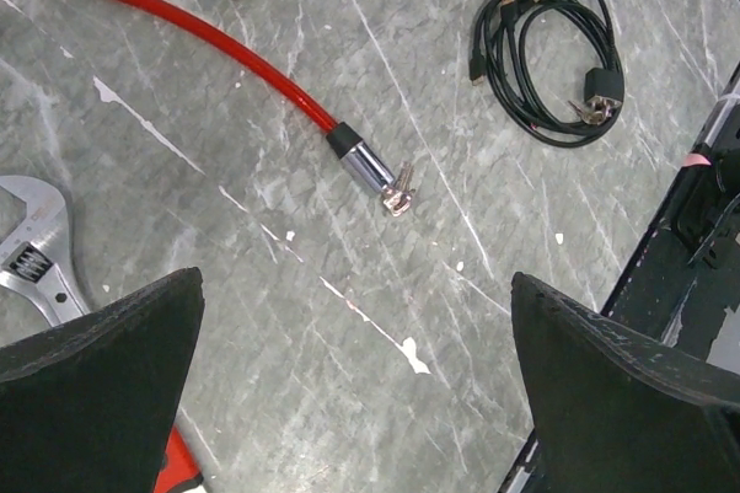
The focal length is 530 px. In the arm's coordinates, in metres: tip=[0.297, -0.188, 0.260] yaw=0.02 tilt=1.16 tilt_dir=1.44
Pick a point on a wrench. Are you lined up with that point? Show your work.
Wrench: pixel (28, 266)
Going straight down, the gripper lands at: (256, 324)
Gap right in the picture: about -0.143 m
Gap up in the picture: about 0.030 m
Picture right, in the arm's axes = (cos(yaw), sin(yaw)) = (cos(0.02), sin(0.02)) = (1.000, 0.020)
Picture up, in the arm's axes = (-sin(yaw), cos(yaw)) = (-0.020, 1.000)
Move = gap right * picture right + gap up * picture up = -0.143 * (1.000, 0.020) + 0.030 * (-0.020, 1.000) = (-0.144, 0.027) m
Target = tip + move = (0.297, -0.188) + (-0.144, 0.027) = (0.153, -0.161) m
Distance to move = sqrt((-0.144)^2 + 0.027^2) = 0.147 m
Lined up (within 0.02 m)? 0.147 >= 0.02, so no
